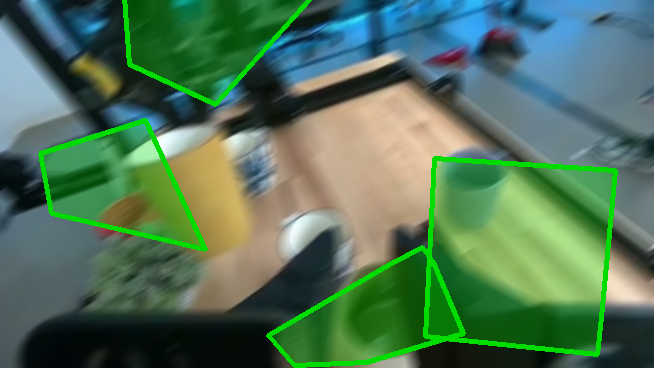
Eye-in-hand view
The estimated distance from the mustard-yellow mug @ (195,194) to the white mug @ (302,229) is 17.8 cm.
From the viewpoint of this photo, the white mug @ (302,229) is 45.0 cm away.
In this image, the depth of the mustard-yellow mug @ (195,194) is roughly 30.3 cm.
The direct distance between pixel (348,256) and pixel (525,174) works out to 36.3 cm.
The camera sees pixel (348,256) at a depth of 43.1 cm.
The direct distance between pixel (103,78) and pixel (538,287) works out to 55.4 cm.
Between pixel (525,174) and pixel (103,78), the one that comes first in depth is pixel (103,78).
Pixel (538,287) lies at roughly 43.4 cm from the camera.
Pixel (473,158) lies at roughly 50.4 cm from the camera.
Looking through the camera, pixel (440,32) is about 317.0 cm away.
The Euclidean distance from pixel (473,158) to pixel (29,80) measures 400.3 cm.
